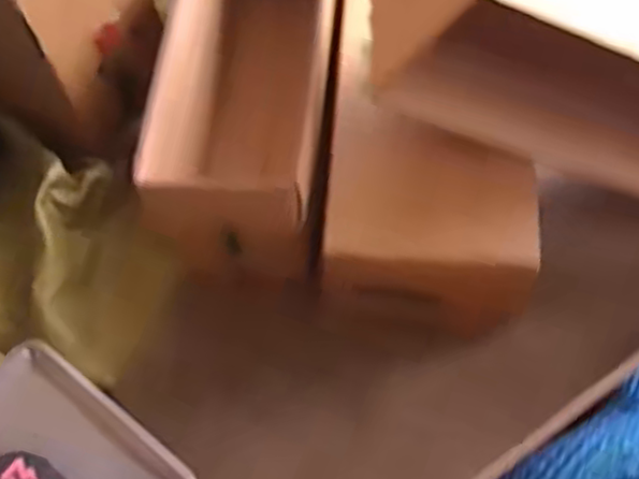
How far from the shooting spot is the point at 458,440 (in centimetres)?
83.2

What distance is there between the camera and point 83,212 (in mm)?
854

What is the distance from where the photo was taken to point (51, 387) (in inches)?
26.66

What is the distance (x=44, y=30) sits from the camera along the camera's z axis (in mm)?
761

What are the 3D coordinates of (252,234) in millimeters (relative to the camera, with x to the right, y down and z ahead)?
(-70, -3, 759)

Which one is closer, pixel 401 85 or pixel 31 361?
pixel 31 361

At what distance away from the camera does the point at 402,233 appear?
2.723 ft

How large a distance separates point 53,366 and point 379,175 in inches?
15.81

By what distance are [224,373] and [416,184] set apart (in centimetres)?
30.1

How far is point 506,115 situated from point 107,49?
464 millimetres

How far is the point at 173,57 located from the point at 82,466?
0.422 meters

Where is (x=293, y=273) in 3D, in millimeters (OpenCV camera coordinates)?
(-28, 38, 786)

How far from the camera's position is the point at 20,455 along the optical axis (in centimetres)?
64.5

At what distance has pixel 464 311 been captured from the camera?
836 millimetres

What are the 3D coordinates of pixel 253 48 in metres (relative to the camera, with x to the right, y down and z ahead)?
(-0.083, -0.238, 0.936)

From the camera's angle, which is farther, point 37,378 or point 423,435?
point 423,435

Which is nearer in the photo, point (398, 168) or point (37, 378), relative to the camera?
point (37, 378)

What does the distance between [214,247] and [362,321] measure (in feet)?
0.621

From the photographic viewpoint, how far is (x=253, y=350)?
78.0 centimetres

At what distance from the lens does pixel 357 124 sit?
0.818 m

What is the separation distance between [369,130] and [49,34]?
0.355 meters
